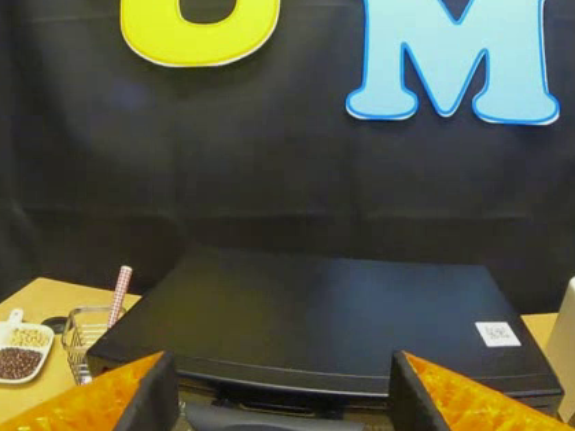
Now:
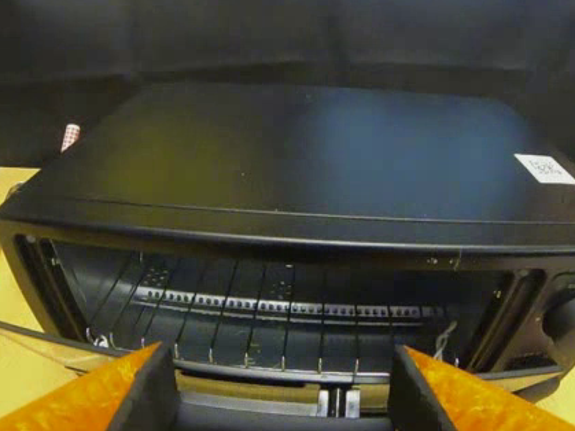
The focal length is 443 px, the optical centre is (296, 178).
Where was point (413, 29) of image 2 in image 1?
[422, 184]
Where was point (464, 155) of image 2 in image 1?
[438, 324]
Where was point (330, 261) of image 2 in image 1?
[324, 406]
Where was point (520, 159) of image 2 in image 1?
[479, 327]
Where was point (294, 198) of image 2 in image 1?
[304, 363]
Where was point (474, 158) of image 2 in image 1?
[445, 326]
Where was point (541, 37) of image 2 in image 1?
[538, 183]
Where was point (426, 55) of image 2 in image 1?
[432, 207]
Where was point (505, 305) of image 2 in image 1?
out of view
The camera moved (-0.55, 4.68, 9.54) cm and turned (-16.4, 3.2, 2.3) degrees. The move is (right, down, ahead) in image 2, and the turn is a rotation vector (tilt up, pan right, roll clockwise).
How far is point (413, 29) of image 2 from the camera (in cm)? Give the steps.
In image 1: (422, 184)
Lens distortion: too large to triangulate
Depth: about 55.1 cm
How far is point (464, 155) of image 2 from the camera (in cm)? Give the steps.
In image 1: (438, 324)
Lens distortion: too large to triangulate
Depth: about 23.4 cm
